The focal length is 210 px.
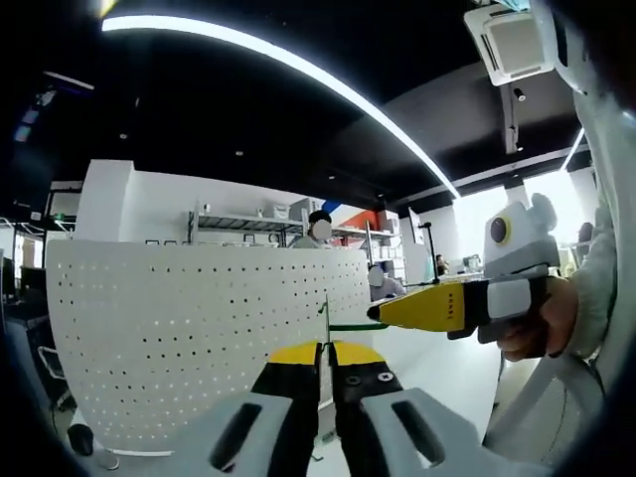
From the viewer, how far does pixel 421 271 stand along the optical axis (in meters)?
4.80

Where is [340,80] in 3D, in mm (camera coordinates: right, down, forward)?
(154, -1360, 1381)

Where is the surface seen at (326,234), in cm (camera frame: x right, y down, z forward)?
(4.0, -8.1, 191.3)

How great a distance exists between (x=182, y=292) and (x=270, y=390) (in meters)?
0.27

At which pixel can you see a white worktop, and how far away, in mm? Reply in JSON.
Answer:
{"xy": [437, 373], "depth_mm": 424}

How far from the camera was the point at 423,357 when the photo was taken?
0.55 metres

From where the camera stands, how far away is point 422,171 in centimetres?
388.5

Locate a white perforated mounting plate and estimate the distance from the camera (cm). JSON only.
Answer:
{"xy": [199, 348], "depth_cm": 25.2}

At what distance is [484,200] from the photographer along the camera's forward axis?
4.27 meters

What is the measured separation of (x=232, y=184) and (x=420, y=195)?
15.003ft

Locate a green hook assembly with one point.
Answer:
(344, 327)

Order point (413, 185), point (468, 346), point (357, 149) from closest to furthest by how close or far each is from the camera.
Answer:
point (468, 346), point (357, 149), point (413, 185)

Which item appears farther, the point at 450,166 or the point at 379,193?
the point at 379,193

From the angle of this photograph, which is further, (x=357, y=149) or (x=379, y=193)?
(x=379, y=193)

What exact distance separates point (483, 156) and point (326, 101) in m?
3.54

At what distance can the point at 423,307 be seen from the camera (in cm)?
10.2

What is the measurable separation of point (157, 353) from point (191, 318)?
8.4 cm

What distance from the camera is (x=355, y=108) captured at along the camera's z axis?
7.167ft

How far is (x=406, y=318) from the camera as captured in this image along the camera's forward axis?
0.351 ft

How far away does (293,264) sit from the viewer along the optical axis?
1.325ft
